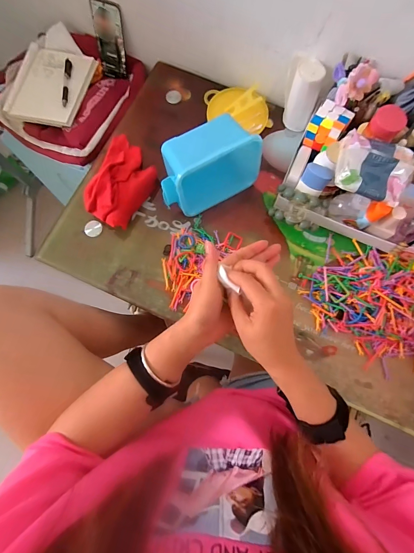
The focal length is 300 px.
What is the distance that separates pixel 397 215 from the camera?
48.4 cm

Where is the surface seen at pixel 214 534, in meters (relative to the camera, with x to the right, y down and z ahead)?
(0.006, 0.205, 0.236)

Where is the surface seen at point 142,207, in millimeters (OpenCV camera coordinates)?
(-133, -142, 608)

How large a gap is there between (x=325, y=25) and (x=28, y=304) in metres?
0.635

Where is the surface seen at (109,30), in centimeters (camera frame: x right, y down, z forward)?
(-21.2, -53.4, 64.5)

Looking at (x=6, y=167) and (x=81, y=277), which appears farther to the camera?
(x=6, y=167)

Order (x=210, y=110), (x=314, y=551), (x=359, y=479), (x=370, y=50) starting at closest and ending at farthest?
(x=314, y=551), (x=359, y=479), (x=370, y=50), (x=210, y=110)

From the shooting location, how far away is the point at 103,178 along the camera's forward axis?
54.3cm

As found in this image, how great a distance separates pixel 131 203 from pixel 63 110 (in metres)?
0.303

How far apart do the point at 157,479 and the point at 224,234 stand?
40.9 cm

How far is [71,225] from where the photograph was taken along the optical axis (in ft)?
1.933

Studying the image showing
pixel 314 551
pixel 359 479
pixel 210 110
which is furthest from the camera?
pixel 210 110

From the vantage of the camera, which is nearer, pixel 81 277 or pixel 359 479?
pixel 359 479

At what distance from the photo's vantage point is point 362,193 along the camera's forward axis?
459 mm

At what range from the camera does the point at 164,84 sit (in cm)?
66.6

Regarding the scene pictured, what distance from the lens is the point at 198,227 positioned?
588mm

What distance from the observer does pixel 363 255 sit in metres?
0.568

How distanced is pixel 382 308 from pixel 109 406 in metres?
0.468

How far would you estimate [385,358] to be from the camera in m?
0.520

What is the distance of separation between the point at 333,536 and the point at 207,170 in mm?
483

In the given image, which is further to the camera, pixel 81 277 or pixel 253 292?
pixel 81 277

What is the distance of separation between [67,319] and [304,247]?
44.7 centimetres

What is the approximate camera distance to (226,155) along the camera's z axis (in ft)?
1.639
